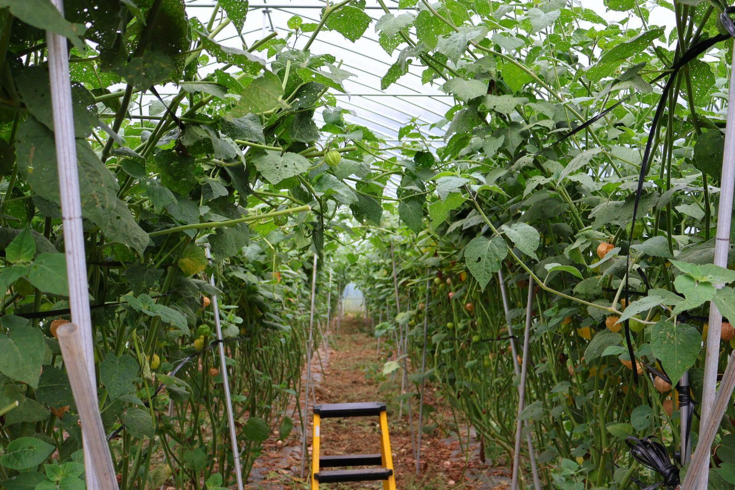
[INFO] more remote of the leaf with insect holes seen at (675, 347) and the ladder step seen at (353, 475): the ladder step
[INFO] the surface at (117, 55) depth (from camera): 134 cm
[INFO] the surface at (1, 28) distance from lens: 123 cm
